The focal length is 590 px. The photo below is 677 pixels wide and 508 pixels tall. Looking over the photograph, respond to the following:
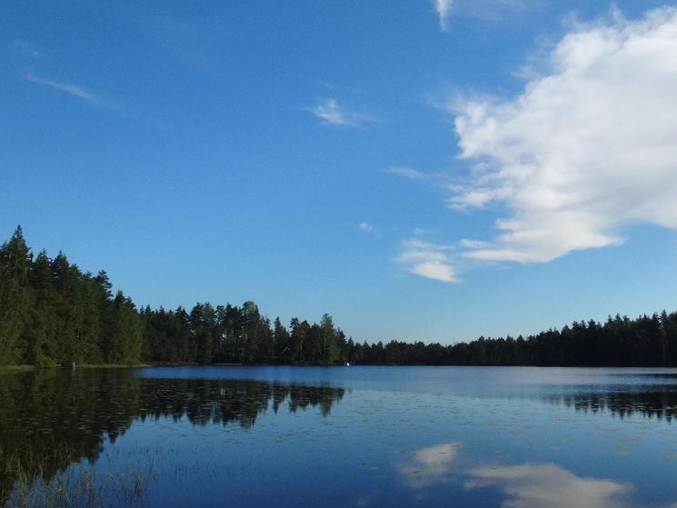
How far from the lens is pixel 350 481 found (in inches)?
740

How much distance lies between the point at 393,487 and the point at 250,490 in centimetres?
431

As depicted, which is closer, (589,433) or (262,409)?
(589,433)

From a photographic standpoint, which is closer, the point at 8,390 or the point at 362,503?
the point at 362,503

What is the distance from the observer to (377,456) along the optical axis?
23.0 metres

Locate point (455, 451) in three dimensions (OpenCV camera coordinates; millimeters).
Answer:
(4876, 8173, 23960)

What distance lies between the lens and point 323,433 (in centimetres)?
2993

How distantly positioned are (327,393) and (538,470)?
4370 cm

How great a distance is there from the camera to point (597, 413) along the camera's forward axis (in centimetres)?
3790

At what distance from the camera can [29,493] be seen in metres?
16.4

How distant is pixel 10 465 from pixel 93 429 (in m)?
10.7

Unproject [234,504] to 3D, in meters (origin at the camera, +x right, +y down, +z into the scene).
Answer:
(-2.77, 6.81, 16.17)

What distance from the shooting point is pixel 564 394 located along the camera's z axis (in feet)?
184

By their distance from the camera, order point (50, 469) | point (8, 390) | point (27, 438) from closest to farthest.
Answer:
point (50, 469) → point (27, 438) → point (8, 390)

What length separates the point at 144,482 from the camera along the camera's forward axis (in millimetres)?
18789

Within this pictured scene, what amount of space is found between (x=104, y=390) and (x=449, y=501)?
48.8m

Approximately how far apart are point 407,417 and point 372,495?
20.6 m

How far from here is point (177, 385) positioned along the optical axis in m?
71.1

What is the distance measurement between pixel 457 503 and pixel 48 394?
4190cm

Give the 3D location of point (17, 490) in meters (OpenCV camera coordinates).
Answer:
(-8.76, 6.51, 16.89)

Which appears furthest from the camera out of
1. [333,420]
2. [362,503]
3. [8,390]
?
[8,390]

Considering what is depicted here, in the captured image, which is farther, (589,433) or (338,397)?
(338,397)

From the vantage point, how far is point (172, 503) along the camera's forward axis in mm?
16462
